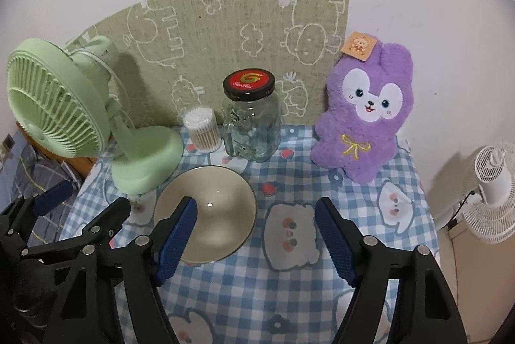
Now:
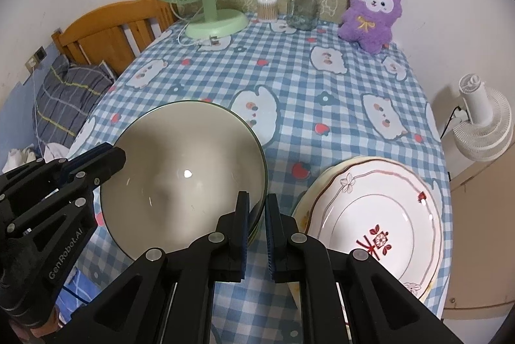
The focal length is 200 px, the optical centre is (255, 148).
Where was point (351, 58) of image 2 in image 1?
hidden
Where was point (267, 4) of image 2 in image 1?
[199, 129]
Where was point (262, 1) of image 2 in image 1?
[191, 126]
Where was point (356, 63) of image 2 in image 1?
hidden
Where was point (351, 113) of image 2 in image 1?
[314, 336]
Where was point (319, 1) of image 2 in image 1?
[275, 115]
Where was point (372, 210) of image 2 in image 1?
out of view
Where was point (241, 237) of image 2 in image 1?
on the gripper
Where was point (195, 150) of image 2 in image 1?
out of view
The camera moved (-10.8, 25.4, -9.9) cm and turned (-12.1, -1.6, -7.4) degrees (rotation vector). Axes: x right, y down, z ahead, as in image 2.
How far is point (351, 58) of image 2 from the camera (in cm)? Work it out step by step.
In image 1: hidden, so can't triangulate
Depth ~ 37.2 cm
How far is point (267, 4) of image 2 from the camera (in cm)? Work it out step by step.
In image 1: (199, 129)
Lens distortion: too large to triangulate
Depth ~ 40.8 cm
